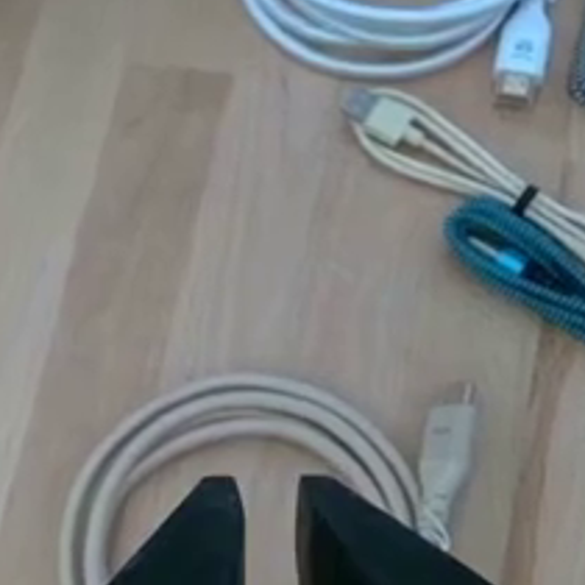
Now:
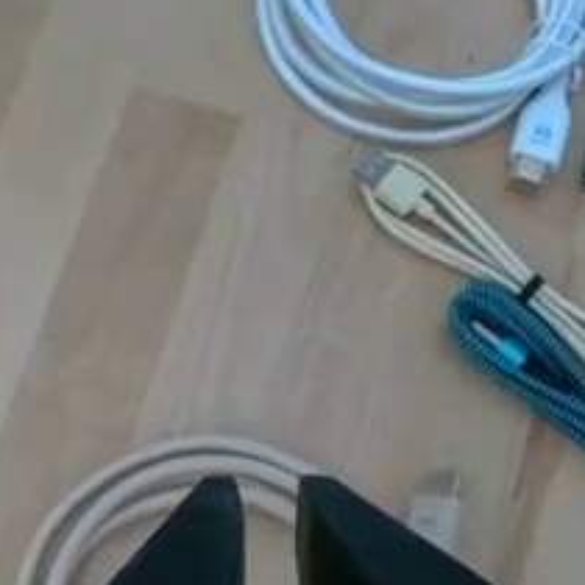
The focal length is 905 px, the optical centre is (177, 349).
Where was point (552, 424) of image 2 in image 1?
[560, 327]
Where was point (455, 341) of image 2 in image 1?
[455, 258]
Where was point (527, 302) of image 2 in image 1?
[523, 212]
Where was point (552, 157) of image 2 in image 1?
[536, 69]
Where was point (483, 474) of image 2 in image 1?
[496, 382]
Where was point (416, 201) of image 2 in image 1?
[405, 131]
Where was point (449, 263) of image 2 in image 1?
[443, 185]
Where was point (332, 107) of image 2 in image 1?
[315, 52]
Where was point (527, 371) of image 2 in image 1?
[528, 278]
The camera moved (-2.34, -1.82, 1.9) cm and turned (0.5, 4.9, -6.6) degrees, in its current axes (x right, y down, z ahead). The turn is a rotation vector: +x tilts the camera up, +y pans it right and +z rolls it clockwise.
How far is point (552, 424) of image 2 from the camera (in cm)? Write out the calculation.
Match in image 1: (560, 327)
Lens distortion: small
With the camera's turn undone = (560, 327) rotated by (-0.5, -4.9, 6.6) degrees = (471, 374)
Parallax in x = 471 - 552 = -81 px
Pixels from centre = 471 - 177 = 294 px
Depth = (focal length * move right - pixels from centre * move ahead) / parallax = (905 * (-2.34) - 294 * 1.9) / (-81) = (-2117.7 - 558.6) / (-81) = -2676.3 / (-81) = 33.0 cm
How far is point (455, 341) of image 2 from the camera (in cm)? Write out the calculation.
Match in image 1: (455, 258)
Lens distortion: small
With the camera's turn undone = (455, 258) rotated by (-0.5, -4.9, 6.6) degrees = (380, 295)
Parallax in x = 380 - 455 = -75 px
Pixels from centre = 380 - 177 = 203 px
Depth = (focal length * move right - pixels from centre * move ahead) / parallax = (905 * (-2.34) - 203 * 1.9) / (-75) = (-2117.7 - 385.7) / (-75) = -2503.4 / (-75) = 33.4 cm
